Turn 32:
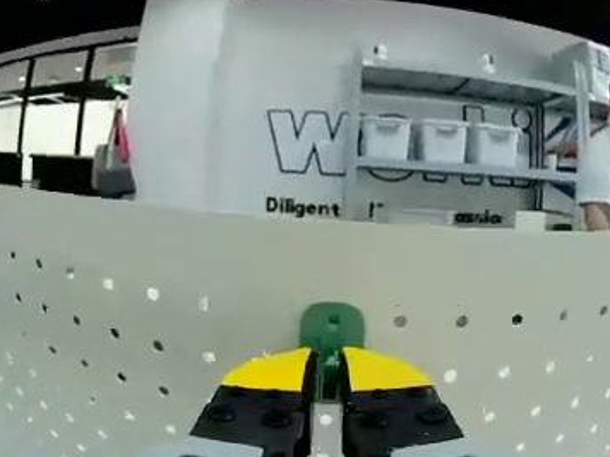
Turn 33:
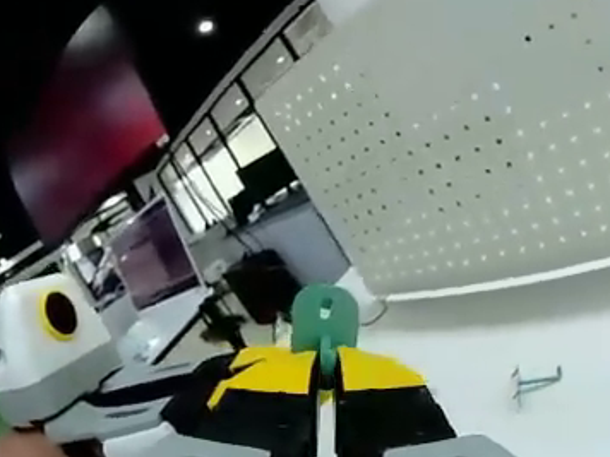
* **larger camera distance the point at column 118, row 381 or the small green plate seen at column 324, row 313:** the point at column 118, row 381
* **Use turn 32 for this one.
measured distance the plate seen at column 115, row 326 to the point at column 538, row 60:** 3.24 metres
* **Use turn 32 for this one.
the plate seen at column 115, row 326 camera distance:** 0.16 metres
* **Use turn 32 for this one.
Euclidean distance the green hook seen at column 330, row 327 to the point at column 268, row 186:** 2.49 metres
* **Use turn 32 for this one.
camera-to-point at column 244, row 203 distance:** 2.62 metres
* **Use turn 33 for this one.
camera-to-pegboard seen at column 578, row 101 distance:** 0.24 metres
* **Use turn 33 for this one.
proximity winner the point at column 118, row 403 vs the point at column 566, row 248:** the point at column 118, row 403
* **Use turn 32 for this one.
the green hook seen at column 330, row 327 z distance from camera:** 0.13 metres
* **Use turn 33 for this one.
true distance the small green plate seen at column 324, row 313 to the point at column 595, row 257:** 0.35 metres
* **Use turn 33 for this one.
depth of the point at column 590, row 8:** 0.19 metres
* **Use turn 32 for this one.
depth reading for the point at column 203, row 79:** 2.31 metres
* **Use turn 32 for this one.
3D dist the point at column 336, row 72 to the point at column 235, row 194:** 1.16 metres
